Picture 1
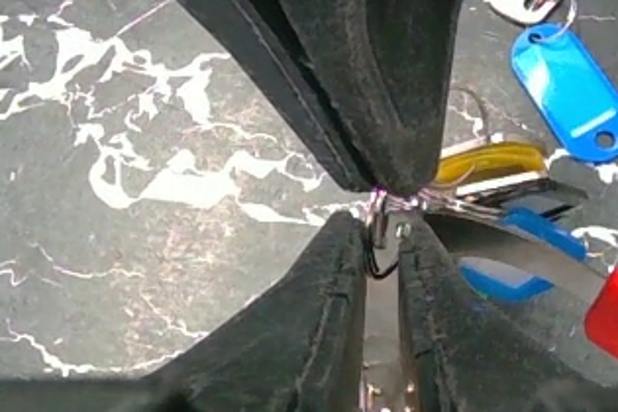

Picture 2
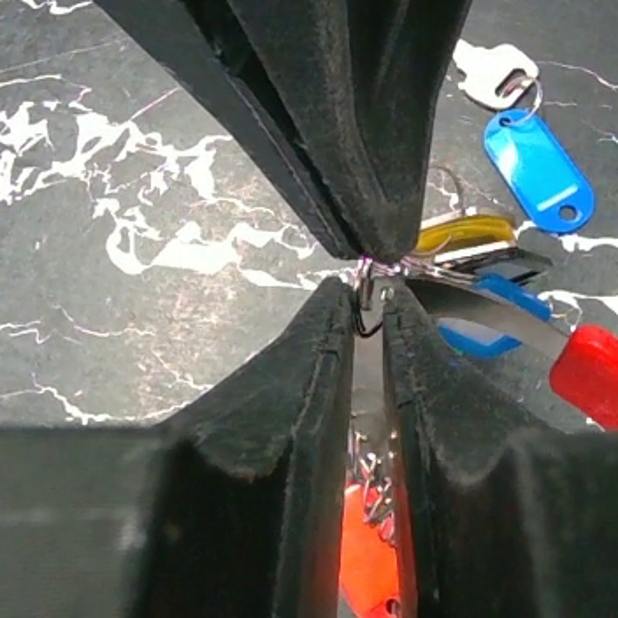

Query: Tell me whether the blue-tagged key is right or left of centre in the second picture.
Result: Right.
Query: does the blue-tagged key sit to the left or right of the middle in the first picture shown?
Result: Right.
